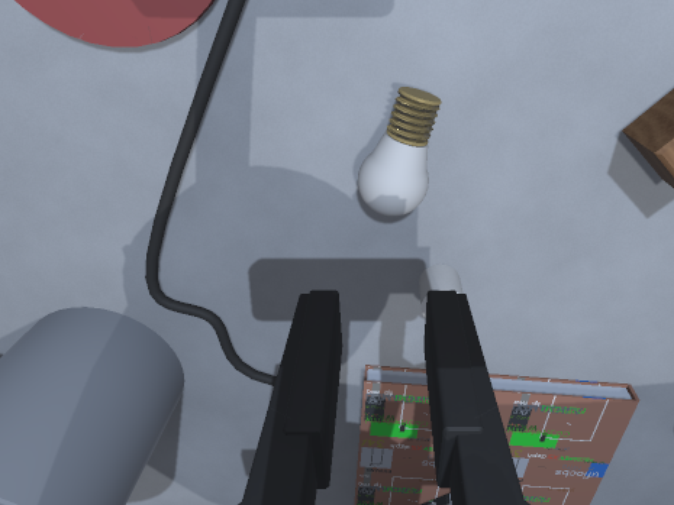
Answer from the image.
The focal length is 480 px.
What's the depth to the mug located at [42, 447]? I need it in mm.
Estimated at 193 millimeters.
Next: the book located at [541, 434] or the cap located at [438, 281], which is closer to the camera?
That's the cap.
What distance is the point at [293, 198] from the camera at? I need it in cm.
The depth is 21.0 centimeters.
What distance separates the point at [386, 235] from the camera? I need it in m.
About 0.214 meters.
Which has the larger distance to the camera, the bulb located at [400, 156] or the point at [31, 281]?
The point at [31, 281], by depth.
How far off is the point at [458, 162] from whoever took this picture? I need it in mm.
About 193 millimeters from the camera.
